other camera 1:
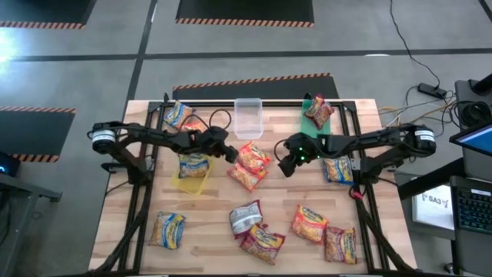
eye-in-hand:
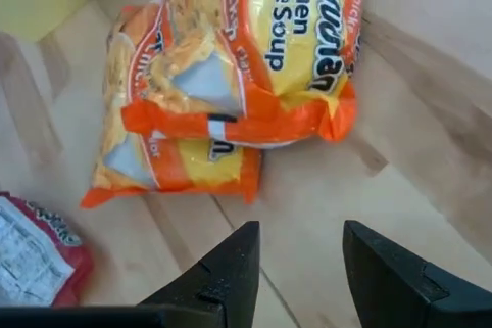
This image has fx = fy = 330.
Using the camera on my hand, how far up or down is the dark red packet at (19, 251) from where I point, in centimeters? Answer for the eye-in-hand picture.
down 6.8 cm

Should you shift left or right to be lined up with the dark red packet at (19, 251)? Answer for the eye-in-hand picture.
left

